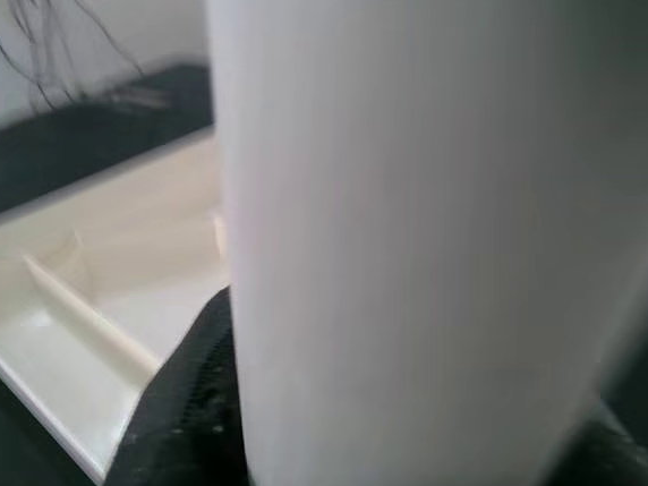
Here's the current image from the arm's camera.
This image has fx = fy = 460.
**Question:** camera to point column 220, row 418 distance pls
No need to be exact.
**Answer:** 6 cm.

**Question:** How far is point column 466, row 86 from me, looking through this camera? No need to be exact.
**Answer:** 4 cm.

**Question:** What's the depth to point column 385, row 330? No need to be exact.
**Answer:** 5 cm.

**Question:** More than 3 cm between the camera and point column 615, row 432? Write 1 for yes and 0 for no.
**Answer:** 1

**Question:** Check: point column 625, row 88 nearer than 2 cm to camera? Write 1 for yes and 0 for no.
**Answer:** 0

